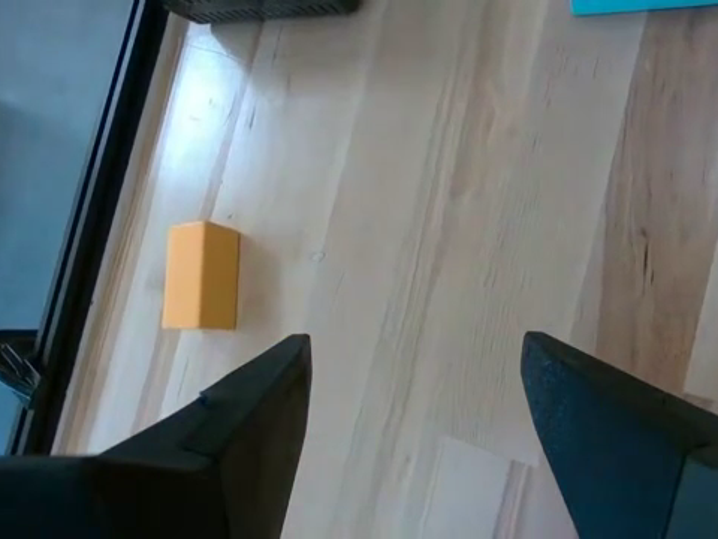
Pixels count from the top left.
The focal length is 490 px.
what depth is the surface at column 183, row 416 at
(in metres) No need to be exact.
It's about 0.07 metres away.
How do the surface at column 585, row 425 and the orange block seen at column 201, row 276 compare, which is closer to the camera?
The surface at column 585, row 425 is the nearer one.
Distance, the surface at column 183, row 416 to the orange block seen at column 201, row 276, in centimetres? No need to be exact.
roughly 21 centimetres
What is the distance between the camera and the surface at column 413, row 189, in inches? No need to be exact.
That's 10 inches.
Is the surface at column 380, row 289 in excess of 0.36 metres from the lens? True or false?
false
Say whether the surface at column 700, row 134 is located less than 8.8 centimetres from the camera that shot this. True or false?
false
